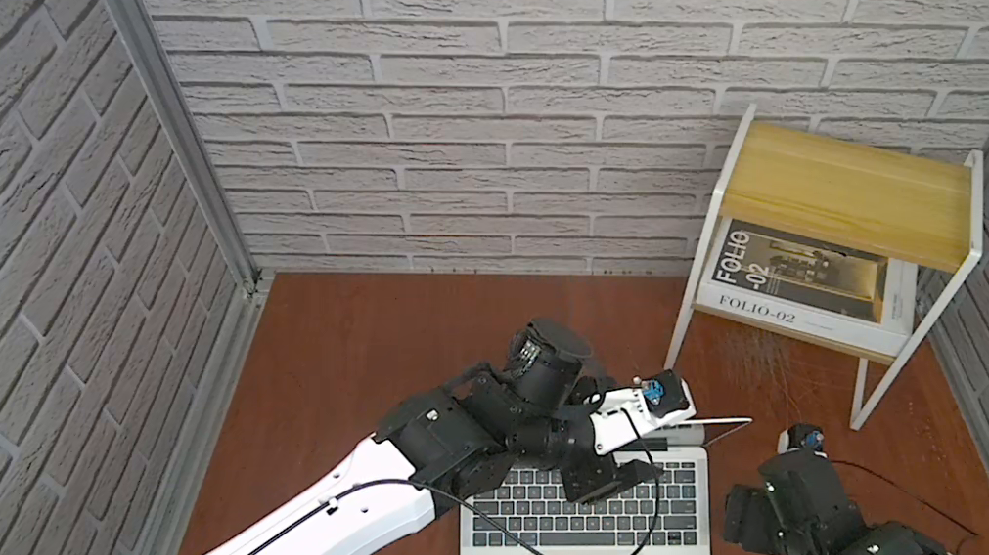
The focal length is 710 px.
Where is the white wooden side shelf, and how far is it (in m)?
(895, 202), 0.867 m
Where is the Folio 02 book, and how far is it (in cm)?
(763, 271), 96.2 cm
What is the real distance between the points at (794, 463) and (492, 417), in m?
0.315
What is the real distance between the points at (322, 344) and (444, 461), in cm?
72.2
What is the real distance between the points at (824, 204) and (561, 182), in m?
0.417
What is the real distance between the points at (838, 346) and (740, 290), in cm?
14.8
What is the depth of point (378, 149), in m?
1.069
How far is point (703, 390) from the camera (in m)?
1.080
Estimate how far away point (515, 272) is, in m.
1.261
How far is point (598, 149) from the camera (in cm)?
107.1
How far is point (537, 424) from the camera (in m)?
0.579
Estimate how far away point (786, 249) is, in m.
0.991
